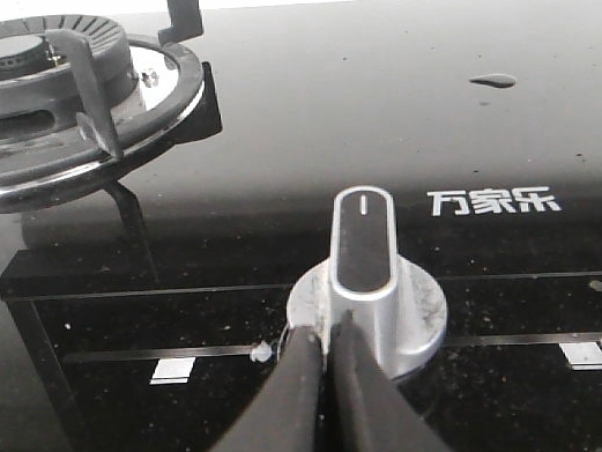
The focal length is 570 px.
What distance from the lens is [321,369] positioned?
0.098 m

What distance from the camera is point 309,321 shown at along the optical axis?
150 mm

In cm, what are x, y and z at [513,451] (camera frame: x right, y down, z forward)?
(5.0, 5.3, 13.6)

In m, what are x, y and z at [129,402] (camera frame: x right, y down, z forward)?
(-0.046, 0.048, 0.159)

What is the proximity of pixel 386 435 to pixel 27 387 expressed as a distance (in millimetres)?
127

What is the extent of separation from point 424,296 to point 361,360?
0.207 ft

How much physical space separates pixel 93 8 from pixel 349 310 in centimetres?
51.7

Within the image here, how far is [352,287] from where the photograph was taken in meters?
0.123

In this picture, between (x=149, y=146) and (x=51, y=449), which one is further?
(x=149, y=146)

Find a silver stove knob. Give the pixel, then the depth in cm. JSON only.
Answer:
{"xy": [365, 268], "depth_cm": 12.8}

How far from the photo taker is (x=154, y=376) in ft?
0.542

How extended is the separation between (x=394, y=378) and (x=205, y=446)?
5.0 cm

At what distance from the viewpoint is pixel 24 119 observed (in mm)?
275

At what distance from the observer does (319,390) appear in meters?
0.092

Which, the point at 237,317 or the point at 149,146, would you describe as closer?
the point at 237,317

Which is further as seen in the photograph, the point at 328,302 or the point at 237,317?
the point at 237,317

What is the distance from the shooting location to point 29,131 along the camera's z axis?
27.5 cm

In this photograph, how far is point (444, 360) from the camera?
0.159 metres
